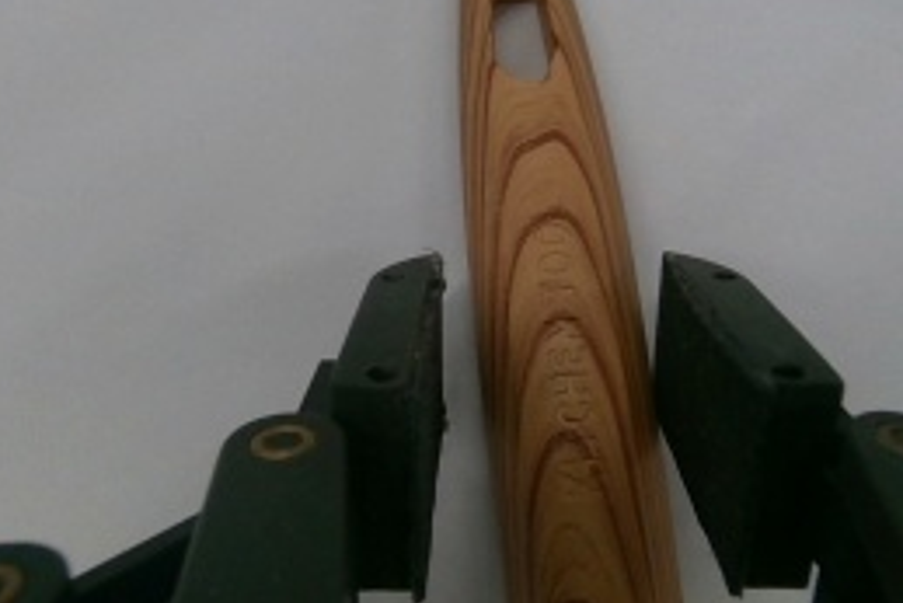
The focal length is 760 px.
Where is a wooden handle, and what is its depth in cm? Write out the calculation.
Location: (563, 353)
Edges: (479, 327), (638, 307)
Size in pixels = √((638 - 479)² + (327 - 307)²) = 160 px
Real size ≈ 2.2 cm
Distance from the camera = focal length × real size / size in pixels = 760 × 2.2 / 160 = 10.5 cm
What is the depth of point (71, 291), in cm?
12.3
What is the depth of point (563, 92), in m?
0.116
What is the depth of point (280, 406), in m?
0.119
